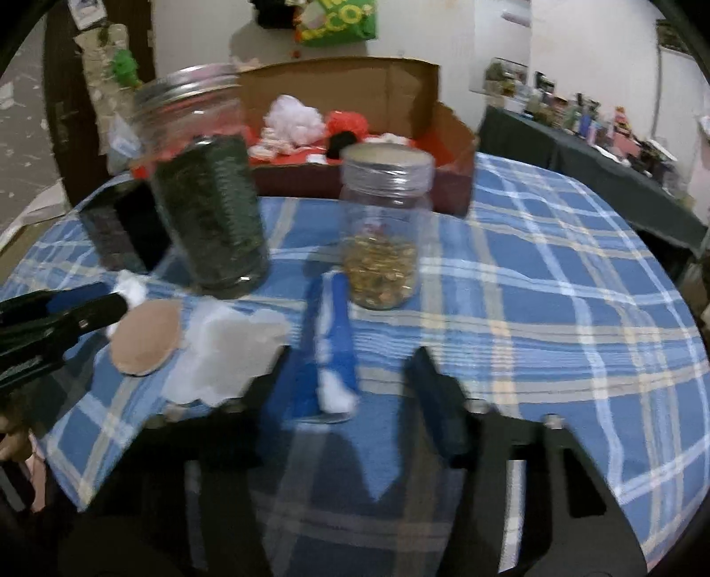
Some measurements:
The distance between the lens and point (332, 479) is 8 cm.
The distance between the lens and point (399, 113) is 37 cm.
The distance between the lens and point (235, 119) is 11 cm.
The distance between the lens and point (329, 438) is 10 cm.
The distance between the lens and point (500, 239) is 20 cm.
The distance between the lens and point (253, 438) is 6 cm.
